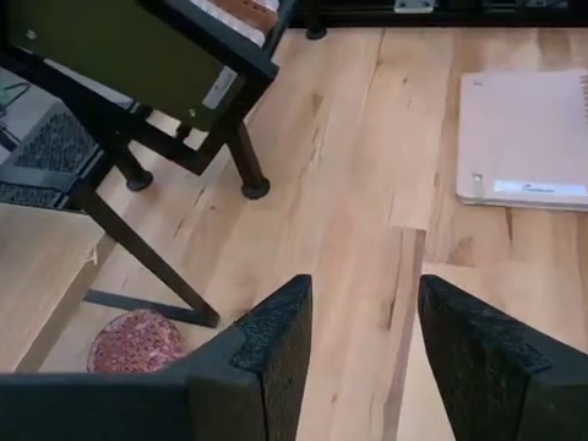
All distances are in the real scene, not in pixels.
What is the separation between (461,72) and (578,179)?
0.632ft

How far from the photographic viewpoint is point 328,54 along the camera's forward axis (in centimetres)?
52.1

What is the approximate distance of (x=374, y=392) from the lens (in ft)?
0.896

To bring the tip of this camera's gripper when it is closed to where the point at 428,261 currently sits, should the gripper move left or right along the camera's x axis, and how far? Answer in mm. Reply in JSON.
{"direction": "right", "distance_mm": 91}

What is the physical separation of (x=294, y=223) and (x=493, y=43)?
13.51 inches

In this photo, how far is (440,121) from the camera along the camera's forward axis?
16.13 inches

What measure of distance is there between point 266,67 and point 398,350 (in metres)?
0.227

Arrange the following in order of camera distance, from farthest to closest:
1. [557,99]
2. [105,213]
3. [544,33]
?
[544,33], [557,99], [105,213]

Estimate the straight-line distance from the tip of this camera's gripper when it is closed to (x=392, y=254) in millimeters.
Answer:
234

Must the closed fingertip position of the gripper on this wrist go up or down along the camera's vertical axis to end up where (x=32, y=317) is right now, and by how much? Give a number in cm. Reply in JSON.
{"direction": "down", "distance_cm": 2.5}

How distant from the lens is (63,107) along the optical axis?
872 millimetres

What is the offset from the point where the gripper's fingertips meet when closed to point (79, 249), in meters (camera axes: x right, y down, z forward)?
(-0.129, -0.006, 0.102)

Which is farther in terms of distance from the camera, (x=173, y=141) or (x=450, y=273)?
(x=173, y=141)

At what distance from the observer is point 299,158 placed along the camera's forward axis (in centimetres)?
42.2

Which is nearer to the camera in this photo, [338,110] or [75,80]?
[75,80]

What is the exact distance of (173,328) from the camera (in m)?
0.304

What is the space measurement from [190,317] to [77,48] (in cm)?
23.6

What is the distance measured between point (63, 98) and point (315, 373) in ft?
1.025

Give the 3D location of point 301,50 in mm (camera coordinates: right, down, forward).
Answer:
(12, -230, 539)

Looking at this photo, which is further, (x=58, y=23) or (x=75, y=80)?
(x=75, y=80)

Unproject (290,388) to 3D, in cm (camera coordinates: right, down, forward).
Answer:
(0.0, 3.3, 7.7)

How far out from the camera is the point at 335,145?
16.62 inches

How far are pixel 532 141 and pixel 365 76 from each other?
209 mm

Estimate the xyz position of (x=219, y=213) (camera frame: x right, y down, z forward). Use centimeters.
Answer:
(-7.2, -0.7, 40.1)

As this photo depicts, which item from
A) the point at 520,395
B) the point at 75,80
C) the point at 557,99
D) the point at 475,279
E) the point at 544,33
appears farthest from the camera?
the point at 544,33

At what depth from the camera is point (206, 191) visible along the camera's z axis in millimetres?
422

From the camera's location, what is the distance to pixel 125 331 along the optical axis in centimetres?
30.0
